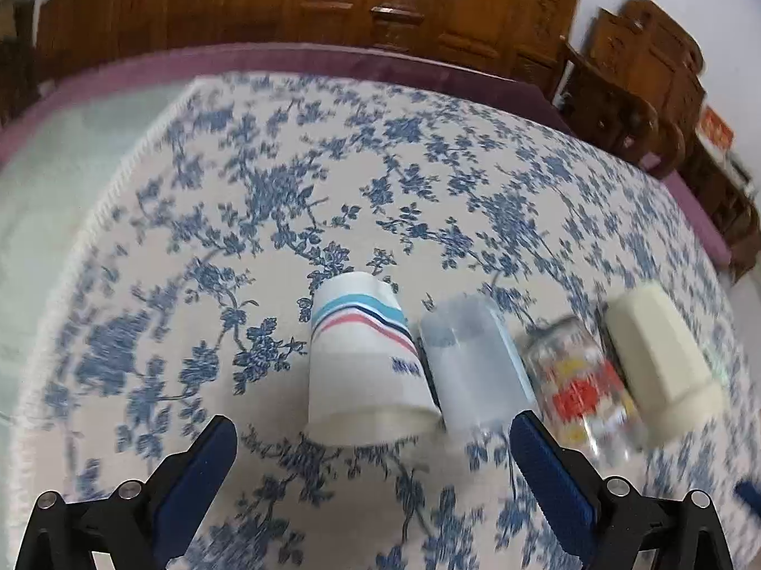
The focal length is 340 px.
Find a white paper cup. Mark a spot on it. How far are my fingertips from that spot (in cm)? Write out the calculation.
Where the fingertips would meet: at (373, 409), depth ≈ 13.1 cm
White paper cup: at (369, 393), depth ≈ 15.0 cm
Forward = object depth - fingertip depth = 15.0 - 13.1 = 1.9 cm
Right of the fingertips ≈ -0.2 cm
Down from the fingertips ≈ -0.2 cm
Total distance = √(forward² + right² + down²) = √(1.9² + (-0.2)² + (-0.2)²) = 1.9 cm
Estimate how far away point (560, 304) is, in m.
0.283
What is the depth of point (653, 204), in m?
0.461
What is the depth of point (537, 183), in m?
0.375
